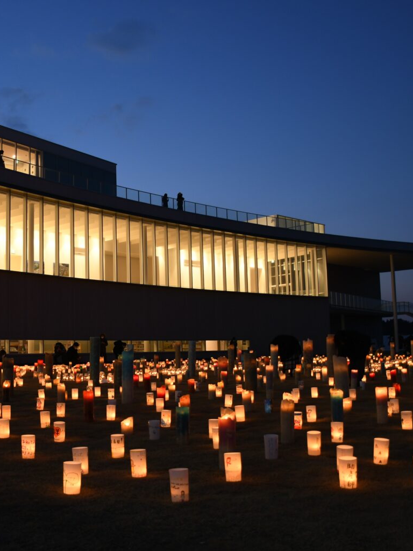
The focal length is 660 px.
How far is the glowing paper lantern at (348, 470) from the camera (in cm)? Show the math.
Opposite edges: (346, 456), (348, 489)
True size ≈ 27.9 cm
Size in the image = sqrt((348 - 346)^2 + (489 - 456)^2) = 33 px
Distance from the camera = focal length * true size / size in the image = 660 * 27.9 / 33 = 558.0 cm
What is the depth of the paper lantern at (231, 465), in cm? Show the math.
Opposite edges: (232, 452), (234, 482)
True size ≈ 26.7 cm
Size in the image = sqrt((234 - 232)^2 + (482 - 452)^2) = 30 px
Distance from the camera = focal length * true size / size in the image = 660 * 26.7 / 30 = 587.4 cm
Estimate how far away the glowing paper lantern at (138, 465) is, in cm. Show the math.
Opposite edges: (137, 448), (139, 478)
True size ≈ 27.0 cm
Size in the image = sqrt((139 - 137)^2 + (478 - 448)^2) = 30 px
Distance from the camera = focal length * true size / size in the image = 660 * 27.0 / 30 = 594.0 cm
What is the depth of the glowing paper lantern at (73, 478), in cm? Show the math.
Opposite edges: (72, 461), (71, 495)
True size ≈ 28.4 cm
Size in the image = sqrt((72 - 71)^2 + (495 - 461)^2) = 34 px
Distance from the camera = focal length * true size / size in the image = 660 * 28.4 / 34 = 551.3 cm
